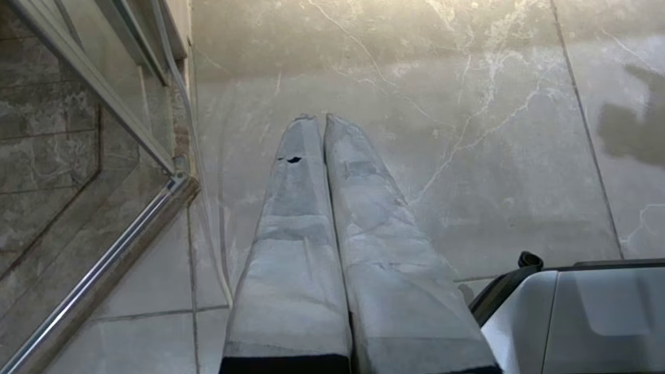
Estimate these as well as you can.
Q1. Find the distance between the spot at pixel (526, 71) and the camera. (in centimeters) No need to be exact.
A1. 78

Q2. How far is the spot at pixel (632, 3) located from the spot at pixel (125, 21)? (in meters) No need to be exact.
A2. 0.75

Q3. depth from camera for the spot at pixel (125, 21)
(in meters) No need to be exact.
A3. 0.48

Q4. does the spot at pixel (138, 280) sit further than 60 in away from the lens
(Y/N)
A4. N

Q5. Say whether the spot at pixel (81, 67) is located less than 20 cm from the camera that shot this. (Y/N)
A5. N

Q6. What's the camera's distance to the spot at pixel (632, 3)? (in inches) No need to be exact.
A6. 32

